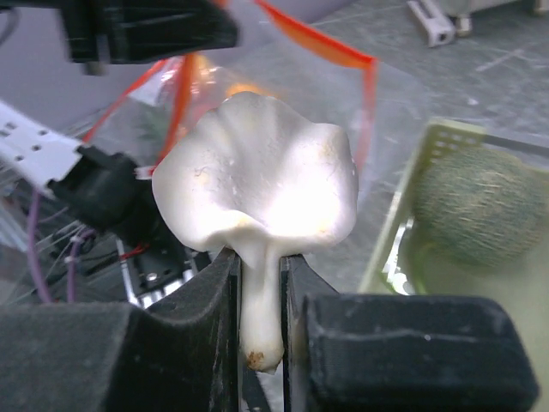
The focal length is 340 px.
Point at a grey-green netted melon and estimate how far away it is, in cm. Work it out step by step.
Pixel: (479, 202)
Edge pixels: (444, 157), (520, 253)
Span in pixels = √((520 − 444)² + (253 − 157)²) = 122 px
Actual span ≈ 11.5 cm
Depth = focal length × actual span / span in pixels = 340 × 11.5 / 122 = 32.0 cm
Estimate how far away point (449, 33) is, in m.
0.532
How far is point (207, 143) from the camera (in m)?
0.138
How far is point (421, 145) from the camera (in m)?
0.375
